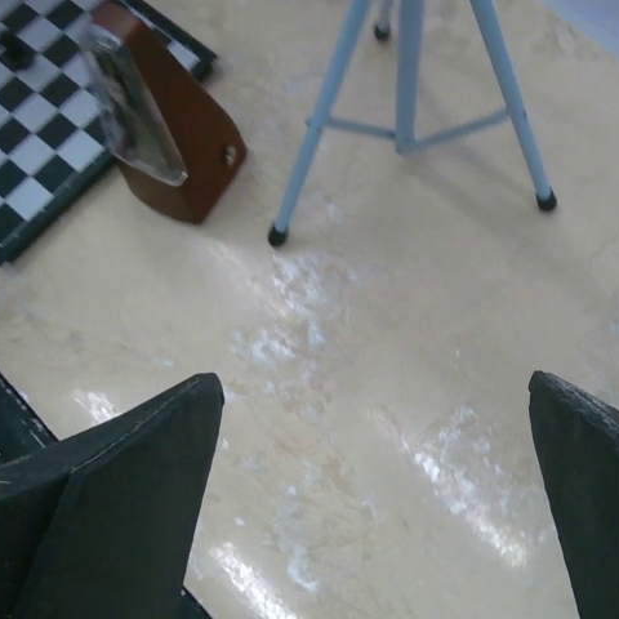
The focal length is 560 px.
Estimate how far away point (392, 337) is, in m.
0.549
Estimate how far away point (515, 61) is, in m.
0.628
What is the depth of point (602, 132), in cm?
60.4
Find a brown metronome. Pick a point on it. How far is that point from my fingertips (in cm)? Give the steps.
Where the fingertips would meet: at (370, 416), depth ≈ 14.8 cm
Brown metronome: at (176, 142), depth ≈ 48.8 cm
Ahead = object depth − fingertip depth = 48.8 − 14.8 = 34.0 cm
Right of the fingertips ≈ -17.5 cm
Down from the fingertips ≈ -17.9 cm
Total distance = √(ahead² + right² + down²) = √(34.0² + (-17.5)² + (-17.9)²) = 42.2 cm
